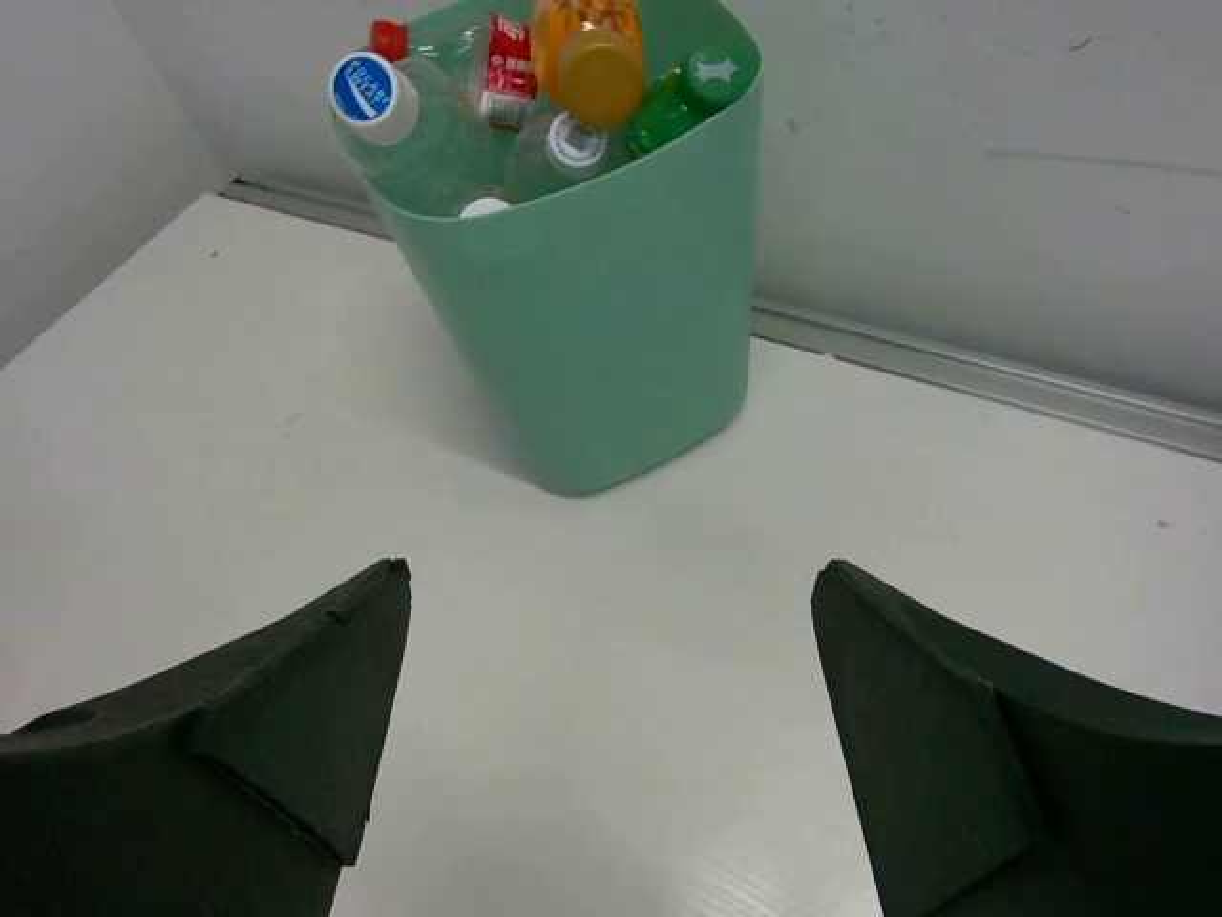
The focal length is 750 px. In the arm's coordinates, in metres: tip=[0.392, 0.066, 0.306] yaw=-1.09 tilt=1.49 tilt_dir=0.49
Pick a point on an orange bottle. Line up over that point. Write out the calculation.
Orange bottle: pixel (587, 52)
Where the gripper would land: (712, 852)
Gap right in the image ≈ -0.016 m
Gap up in the image ≈ 0.283 m
Image right, in the arm's axes = (cos(yaw), sin(yaw)) = (cos(-1.09), sin(-1.09)) = (0.462, -0.887)
Image up, in the arm's axes = (-sin(yaw), cos(yaw)) = (0.887, 0.462)
Move = gap right × image right + gap up × image up = -0.016 × (0.462, -0.887) + 0.283 × (0.887, 0.462) = (0.244, 0.145) m
Goal = tip + move = (0.392, 0.066) + (0.244, 0.145) = (0.636, 0.211) m
Distance to move = √(0.244² + 0.145²) = 0.284 m
Lined up before moving (within 0.02 m)? 0.284 ≥ 0.02, so no
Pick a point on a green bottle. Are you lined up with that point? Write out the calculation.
Green bottle: pixel (715, 77)
Where the gripper would land: (712, 852)
Gap right in the image ≈ 0.041 m
Gap up in the image ≈ 0.269 m
Image right, in the arm's axes = (cos(yaw), sin(yaw)) = (cos(-1.09), sin(-1.09)) = (0.462, -0.887)
Image up, in the arm's axes = (-sin(yaw), cos(yaw)) = (0.887, 0.462)
Move = gap right × image right + gap up × image up = 0.041 × (0.462, -0.887) + 0.269 × (0.887, 0.462) = (0.258, 0.088) m
Goal = tip + move = (0.392, 0.066) + (0.258, 0.088) = (0.650, 0.154) m
Distance to move = √(0.258² + 0.088²) = 0.273 m
Lined up (within 0.02 m)? 0.273 ≥ 0.02, so no
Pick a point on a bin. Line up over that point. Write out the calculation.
Bin: pixel (592, 304)
Where the gripper would land: (712, 852)
Gap right in the image ≈ -0.031 m
Gap up in the image ≈ 0.225 m
Image right, in the arm's axes = (cos(yaw), sin(yaw)) = (cos(-1.09), sin(-1.09)) = (0.462, -0.887)
Image up, in the arm's axes = (-sin(yaw), cos(yaw)) = (0.887, 0.462)
Move = gap right × image right + gap up × image up = -0.031 × (0.462, -0.887) + 0.225 × (0.887, 0.462) = (0.185, 0.131) m
Goal = tip + move = (0.392, 0.066) + (0.185, 0.131) = (0.577, 0.197) m
Distance to move = √(0.185² + 0.131²) = 0.227 m
Lined up before moving (within 0.02 m)? 0.227 ≥ 0.02, so no
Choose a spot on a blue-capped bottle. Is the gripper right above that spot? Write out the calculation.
Blue-capped bottle: pixel (413, 134)
Where the gripper would land: (712, 852)
Gap right in the image ≈ -0.094 m
Gap up in the image ≈ 0.245 m
Image right, in the arm's axes = (cos(yaw), sin(yaw)) = (cos(-1.09), sin(-1.09)) = (0.462, -0.887)
Image up, in the arm's axes = (-sin(yaw), cos(yaw)) = (0.887, 0.462)
Move = gap right × image right + gap up × image up = -0.094 × (0.462, -0.887) + 0.245 × (0.887, 0.462) = (0.174, 0.197) m
Goal = tip + move = (0.392, 0.066) + (0.174, 0.197) = (0.566, 0.263) m
Distance to move = √(0.174² + 0.197²) = 0.263 m
Lined up (within 0.02 m)? 0.263 ≥ 0.02, so no
